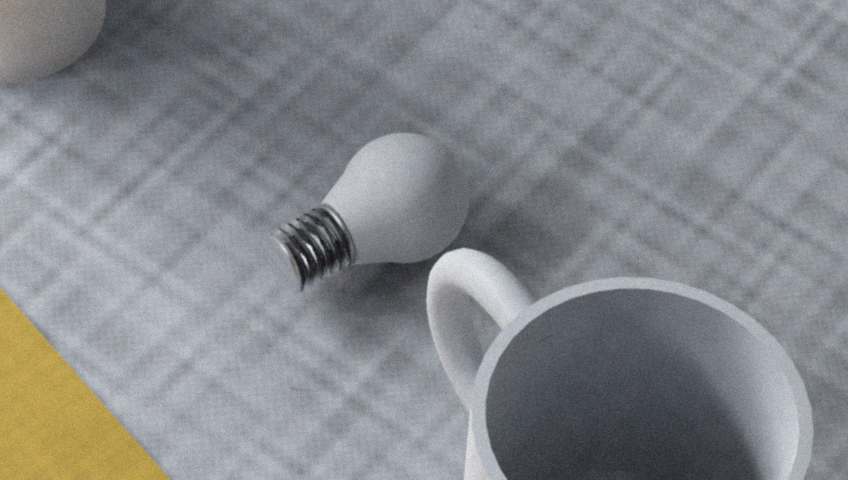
how far away is the mug seen at (616,380) from the camera in this shot
A. 60.8cm
B. 34.6cm
A. 60.8cm
dist the bulb seen at (375,212) to the mug seen at (616,380)?
A. 20.0cm
B. 5.2cm
C. 12.8cm
D. 8.2cm
D. 8.2cm
Checking: how far is the surface at (575,443) from the surface at (310,248)?
A. 8.1cm
B. 4.5cm
A. 8.1cm
Does the gap between the lens and the bulb seen at (375,212) exceed 50cm?
A. No
B. Yes
B. Yes
how much further is the surface at (532,284) than the surface at (544,301) from the cam
A. 4.6cm
B. 9.9cm
C. 21.6cm
D. 2.1cm
B. 9.9cm
Tell me if the surface at (740,312) is beyond 44cm from the camera.
A. Yes
B. No
A. Yes
Please report the distance between the lens and the surface at (575,443).
A. 566.5cm
B. 130.8cm
C. 62.8cm
D. 272.2cm
C. 62.8cm
